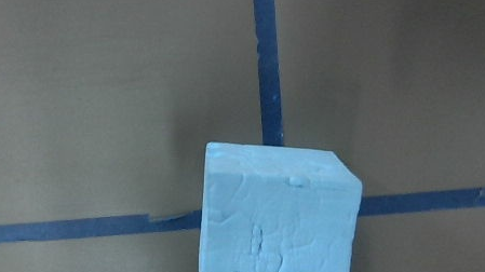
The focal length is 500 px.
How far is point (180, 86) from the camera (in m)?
0.239
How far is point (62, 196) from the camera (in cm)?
24.8
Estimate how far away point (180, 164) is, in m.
0.245
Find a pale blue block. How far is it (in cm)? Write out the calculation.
Position in the image: (280, 205)
Edge pixels: (201, 231), (351, 242)
Size in pixels = √((351 − 201)² + (242 − 231)²) = 150 px
Actual size ≈ 5.6 cm
Depth = focal length × actual size ÷ size in pixels = 500 × 5.6 ÷ 150 = 18.7 cm
